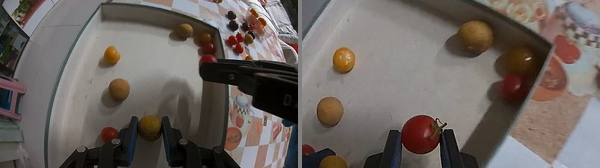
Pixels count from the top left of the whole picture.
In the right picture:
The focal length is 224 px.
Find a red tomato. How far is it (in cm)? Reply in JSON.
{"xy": [420, 135], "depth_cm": 11.4}
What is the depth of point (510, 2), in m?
0.179
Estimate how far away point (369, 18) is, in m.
0.224
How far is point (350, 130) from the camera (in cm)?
19.2
